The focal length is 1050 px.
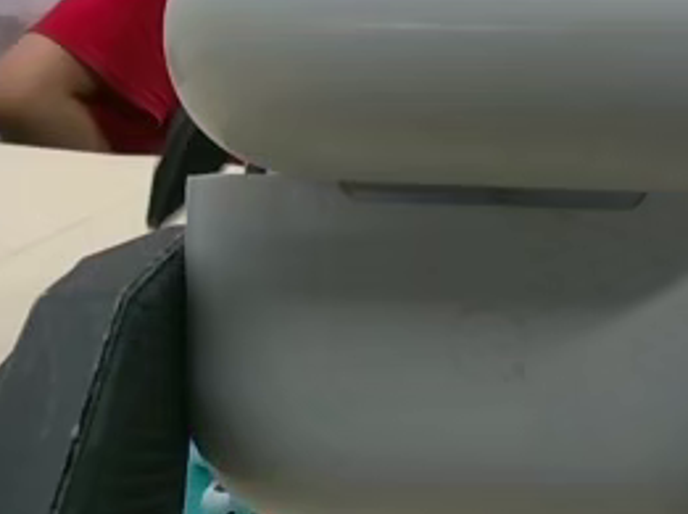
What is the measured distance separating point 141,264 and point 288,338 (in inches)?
0.55

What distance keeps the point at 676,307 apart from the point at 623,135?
0.055 ft

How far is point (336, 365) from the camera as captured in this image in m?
0.087

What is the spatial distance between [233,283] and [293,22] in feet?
0.080

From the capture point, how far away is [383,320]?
87 millimetres

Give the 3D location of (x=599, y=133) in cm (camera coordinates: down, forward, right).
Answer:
(-0.9, 7.6, 1.9)

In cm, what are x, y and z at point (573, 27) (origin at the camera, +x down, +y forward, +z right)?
(-1.6, 7.3, 1.6)

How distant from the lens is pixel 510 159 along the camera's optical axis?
0.078m

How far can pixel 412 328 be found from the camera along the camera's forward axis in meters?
0.086

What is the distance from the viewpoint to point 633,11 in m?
0.073

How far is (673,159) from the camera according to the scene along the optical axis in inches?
3.03

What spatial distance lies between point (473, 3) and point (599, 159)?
0.050 ft

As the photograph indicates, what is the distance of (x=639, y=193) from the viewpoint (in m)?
0.084

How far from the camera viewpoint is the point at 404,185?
0.280ft

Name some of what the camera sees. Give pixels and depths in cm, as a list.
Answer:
- case (507,212): 8.5 cm
